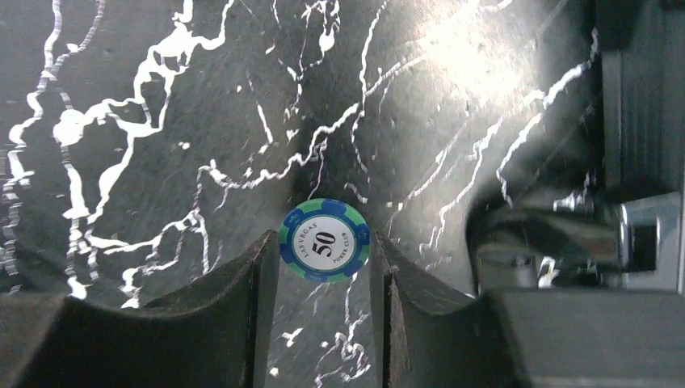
### how far the point at x=108, y=146 from the point at x=635, y=306
Measure in millimeters.
200

### how far the point at x=196, y=223 from the point at x=275, y=340
Measure in millimeters.
87

### how far the point at x=505, y=259 from the point at x=307, y=156
Measure in millimeters.
99

### Depth estimate for the point at x=514, y=66, please. Measure in millimeters.
139

### How far is the point at x=307, y=156 from where the picture was taken? Measure in millimeters.
162

### What is the depth value of the point at x=505, y=259? Measure in millimeters.
151

### Tell me the distance from the viewpoint to the point at x=635, y=306. Measure in millimeters.
33

### Next: depth of the point at x=275, y=340 minus depth of the point at x=196, y=223. Measure in millimeters.
30

